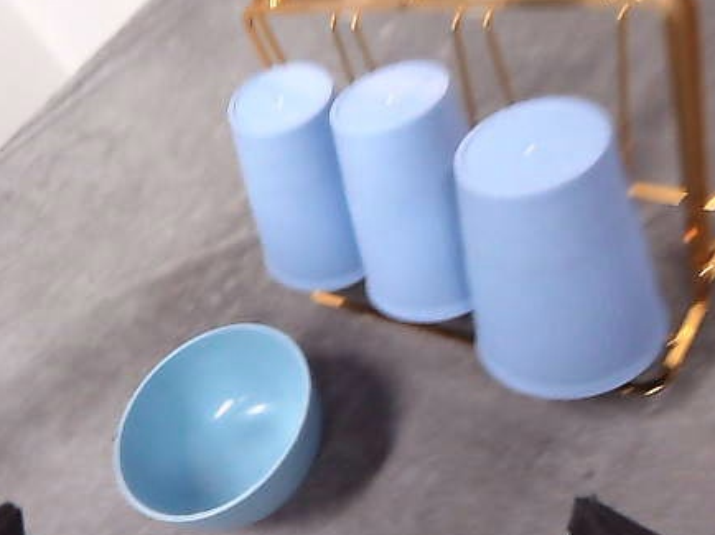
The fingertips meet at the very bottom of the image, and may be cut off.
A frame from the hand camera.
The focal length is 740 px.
I need the approach-axis distance from the fingertips to the bowl near (219, 427). Use cm.
The bowl near (219, 427): 29.1 cm.

How close are the fingertips to the cup near (570, 315), distance-wise? Use cm.
About 20.7 cm from the cup near (570, 315).

